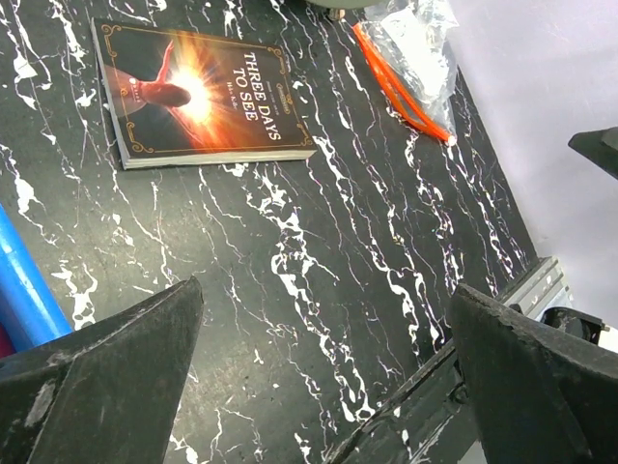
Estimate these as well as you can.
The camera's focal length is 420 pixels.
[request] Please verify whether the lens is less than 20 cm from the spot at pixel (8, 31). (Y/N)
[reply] N
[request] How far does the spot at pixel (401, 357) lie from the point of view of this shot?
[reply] 51.9 cm
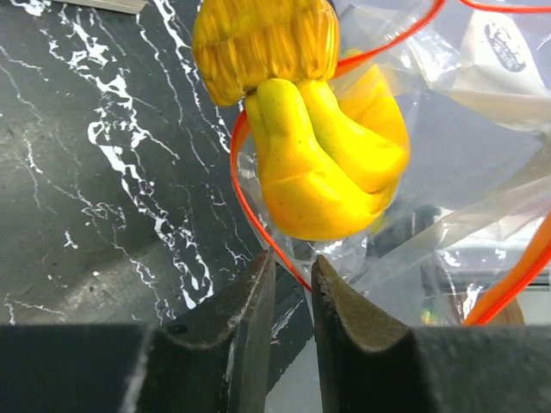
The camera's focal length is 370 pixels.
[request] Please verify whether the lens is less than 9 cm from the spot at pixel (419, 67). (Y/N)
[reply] N
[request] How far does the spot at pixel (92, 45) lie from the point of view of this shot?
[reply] 34.5 cm
